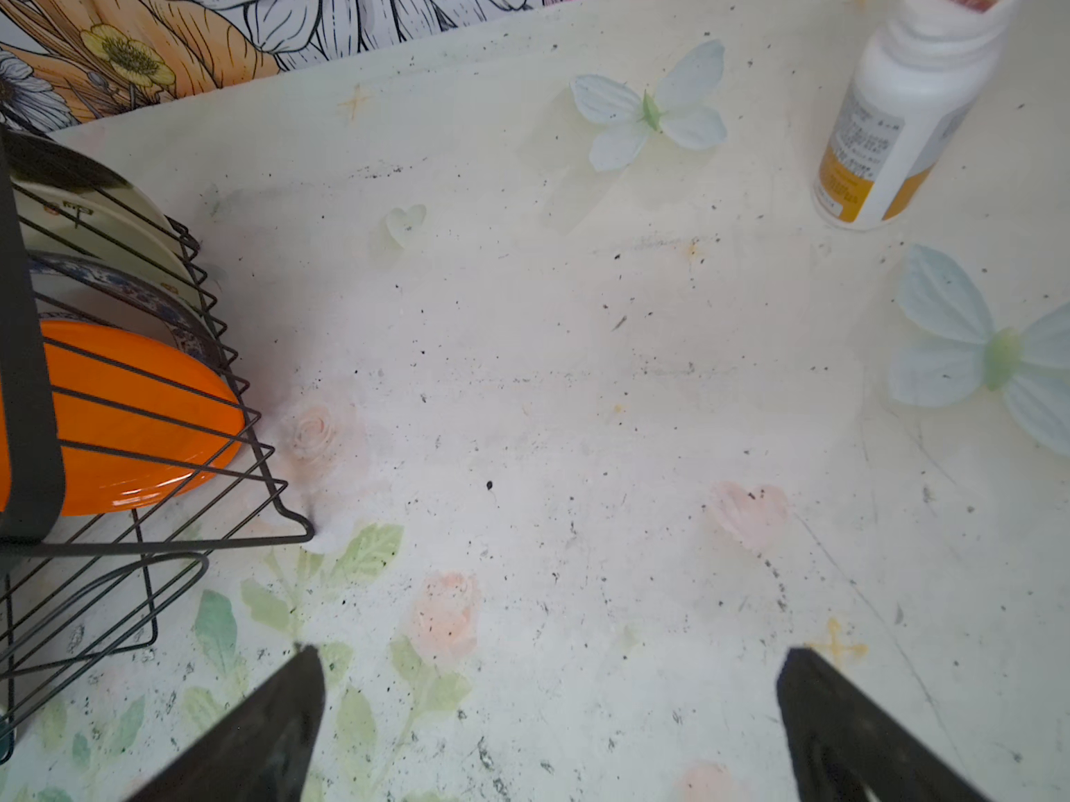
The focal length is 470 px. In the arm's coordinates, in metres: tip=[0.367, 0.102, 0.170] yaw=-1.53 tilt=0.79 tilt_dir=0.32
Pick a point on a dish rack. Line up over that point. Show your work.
Dish rack: pixel (114, 572)
Where the gripper would land: (630, 602)
Gap right in the picture: about -0.356 m
Gap up in the picture: about 0.015 m
Picture right, in the arm's axes = (cos(yaw), sin(yaw)) = (cos(-1.53), sin(-1.53)) = (0.041, -0.999)
Picture up, in the arm's axes = (-sin(yaw), cos(yaw)) = (0.999, 0.041)
Move = gap right * picture right + gap up * picture up = -0.356 * (0.041, -0.999) + 0.015 * (0.999, 0.041) = (0.000, 0.356) m
Target = tip + move = (0.367, 0.102) + (0.000, 0.356) = (0.367, 0.458) m
Distance to move = sqrt(0.000^2 + 0.356^2) = 0.356 m
Lined up before moving (within 0.02 m)? 0.356 >= 0.02, so no
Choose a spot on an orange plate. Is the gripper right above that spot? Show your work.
Orange plate: pixel (132, 485)
Where the gripper would land: (630, 602)
Gap right in the picture: about -0.306 m
Gap up in the picture: about 0.065 m
Picture right, in the arm's axes = (cos(yaw), sin(yaw)) = (cos(-1.53), sin(-1.53)) = (0.041, -0.999)
Picture up, in the arm's axes = (-sin(yaw), cos(yaw)) = (0.999, 0.041)
Move = gap right * picture right + gap up * picture up = -0.306 * (0.041, -0.999) + 0.065 * (0.999, 0.041) = (0.052, 0.308) m
Target = tip + move = (0.367, 0.102) + (0.052, 0.308) = (0.419, 0.410) m
Distance to move = sqrt(0.052^2 + 0.308^2) = 0.312 m
Lined up (within 0.02 m)? 0.312 >= 0.02, so no
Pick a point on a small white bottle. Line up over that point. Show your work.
Small white bottle: pixel (933, 51)
Where the gripper would land: (630, 602)
Gap right in the picture: about 0.133 m
Gap up in the picture: about 0.189 m
Picture right, in the arm's axes = (cos(yaw), sin(yaw)) = (cos(-1.53), sin(-1.53)) = (0.041, -0.999)
Picture up, in the arm's axes = (-sin(yaw), cos(yaw)) = (0.999, 0.041)
Move = gap right * picture right + gap up * picture up = 0.133 * (0.041, -0.999) + 0.189 * (0.999, 0.041) = (0.194, -0.125) m
Target = tip + move = (0.367, 0.102) + (0.194, -0.125) = (0.561, -0.023) m
Distance to move = sqrt(0.194^2 + (-0.125)^2) = 0.231 m
Lined up before moving (within 0.02 m)? 0.231 >= 0.02, so no
